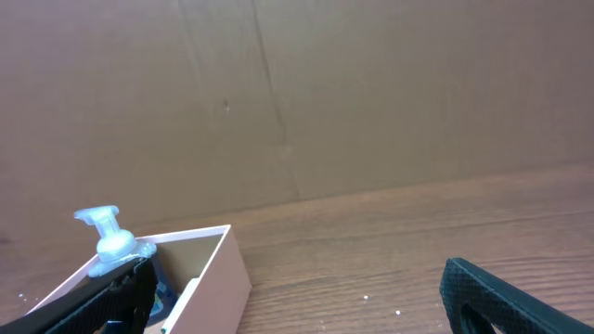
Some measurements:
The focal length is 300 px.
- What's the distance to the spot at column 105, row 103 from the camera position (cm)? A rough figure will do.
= 64
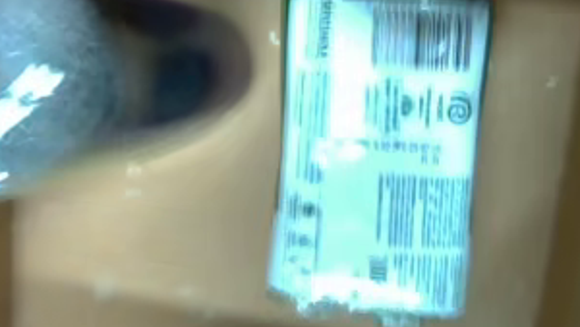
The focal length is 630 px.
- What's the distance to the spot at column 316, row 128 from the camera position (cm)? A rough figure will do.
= 17
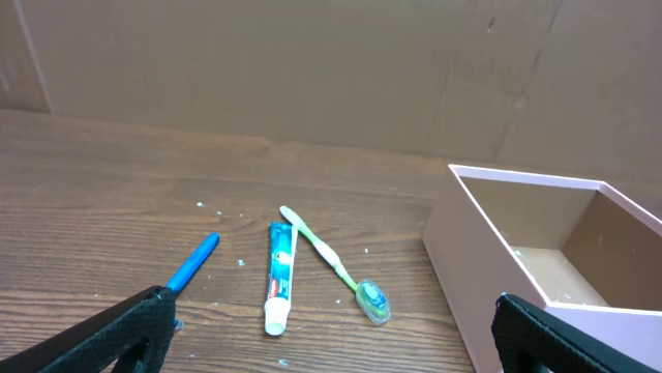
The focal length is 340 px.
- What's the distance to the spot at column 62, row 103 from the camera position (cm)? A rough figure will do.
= 57
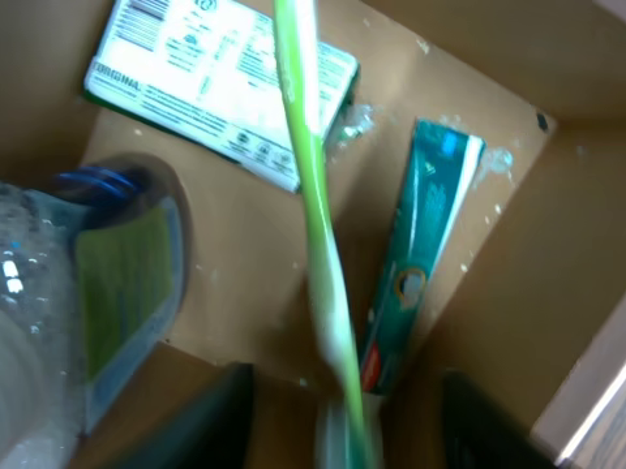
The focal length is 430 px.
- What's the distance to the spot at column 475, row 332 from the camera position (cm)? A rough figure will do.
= 17
